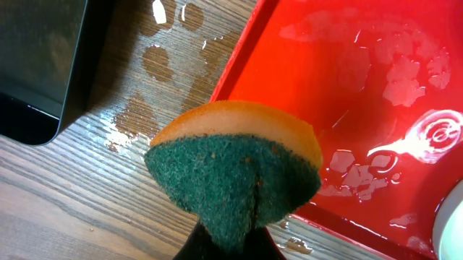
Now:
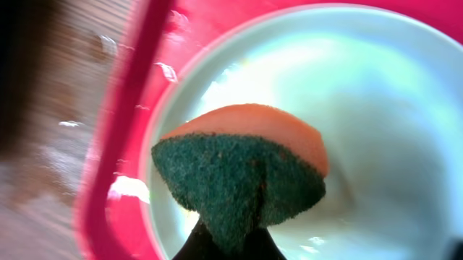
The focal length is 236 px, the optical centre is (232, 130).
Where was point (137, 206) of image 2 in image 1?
hidden
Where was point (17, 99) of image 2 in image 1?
[116, 60]
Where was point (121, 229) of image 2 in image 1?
hidden
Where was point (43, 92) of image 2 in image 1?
[139, 54]
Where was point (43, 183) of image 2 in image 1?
[138, 129]
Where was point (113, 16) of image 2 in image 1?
out of view
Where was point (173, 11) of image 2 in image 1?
out of view
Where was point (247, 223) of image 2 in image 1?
on the gripper
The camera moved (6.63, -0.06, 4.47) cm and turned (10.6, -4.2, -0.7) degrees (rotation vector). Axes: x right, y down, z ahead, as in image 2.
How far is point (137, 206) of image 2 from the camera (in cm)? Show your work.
In image 1: hidden, so can't triangulate
Estimated depth ≈ 15.7 cm
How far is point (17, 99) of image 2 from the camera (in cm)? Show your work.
In image 1: (116, 60)
Lens distortion: small
Without the rotation = (116, 60) rotated by (-10.6, 4.2, 0.7) degrees = (141, 106)
Disparity in x = 141 - 17 = 124 px
Pixels from centre = 141 - 232 = -91 px
Depth = (focal length · move right - pixels from centre · move ahead) / disparity = (236 · 6.63 - (-91) · 4.47) / 124 = (1564.68 - (-406.77)) / 124 = 1971.45 / 124 = 15.9 cm
